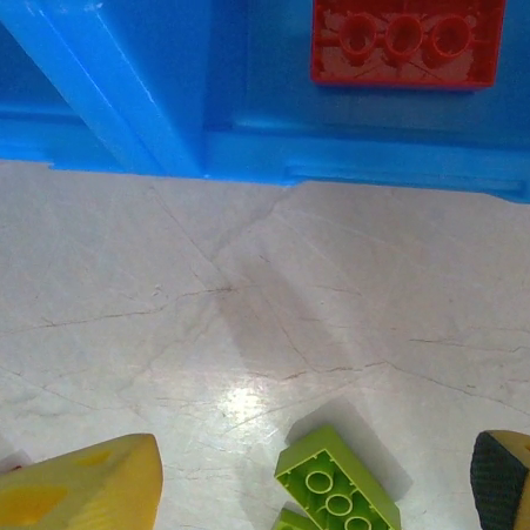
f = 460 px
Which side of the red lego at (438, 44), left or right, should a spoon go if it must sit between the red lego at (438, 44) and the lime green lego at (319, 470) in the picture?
Left.

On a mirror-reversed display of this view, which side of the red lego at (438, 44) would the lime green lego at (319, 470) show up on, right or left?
Right.

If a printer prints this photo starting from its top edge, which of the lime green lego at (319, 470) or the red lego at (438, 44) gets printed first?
The red lego.

